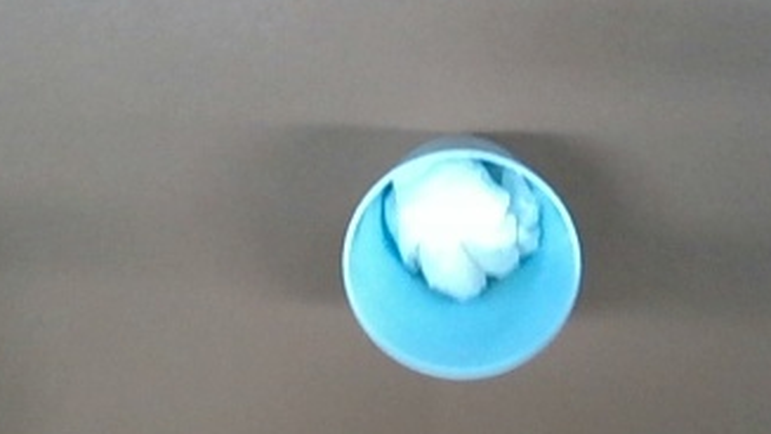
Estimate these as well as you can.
Question: Width across the pale blue cup @ column 446, row 338, please. Answer in cm. Just the number.
Answer: 8.3

